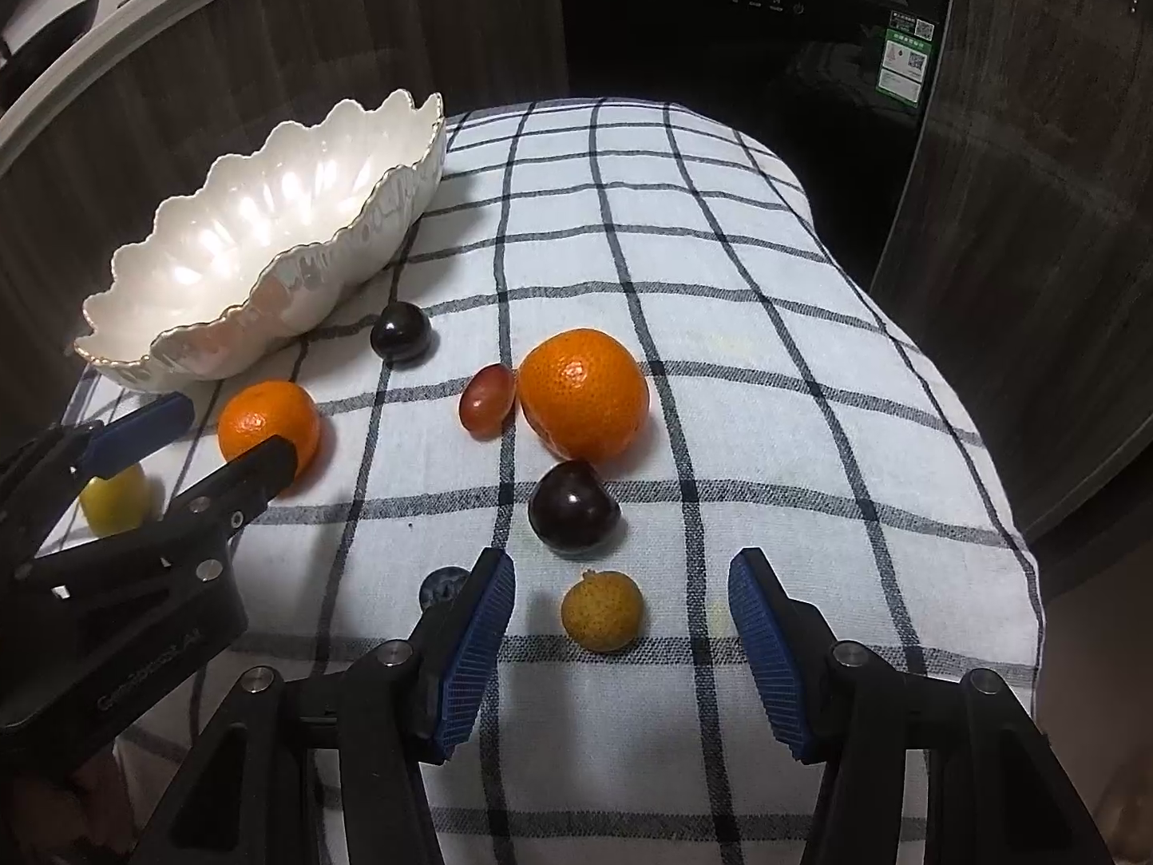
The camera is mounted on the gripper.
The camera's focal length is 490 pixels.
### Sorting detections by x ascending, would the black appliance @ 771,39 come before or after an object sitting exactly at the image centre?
after

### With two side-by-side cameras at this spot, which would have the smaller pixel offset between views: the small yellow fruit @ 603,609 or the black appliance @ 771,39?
the black appliance

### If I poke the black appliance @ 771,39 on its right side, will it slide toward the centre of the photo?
yes

